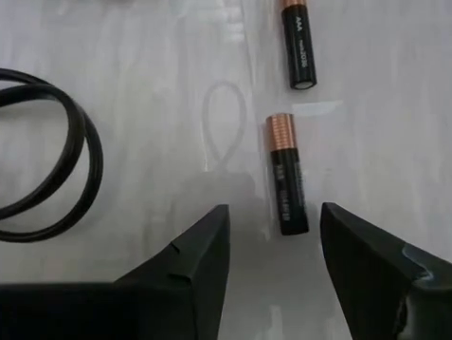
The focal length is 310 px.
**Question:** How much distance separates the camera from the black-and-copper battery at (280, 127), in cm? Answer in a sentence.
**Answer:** From where the picture was taken, the black-and-copper battery at (280, 127) is about 11.7 centimeters away.

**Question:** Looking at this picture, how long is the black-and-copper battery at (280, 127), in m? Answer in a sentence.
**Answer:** From one end to the other, the black-and-copper battery at (280, 127) is roughly 0.045 meters.

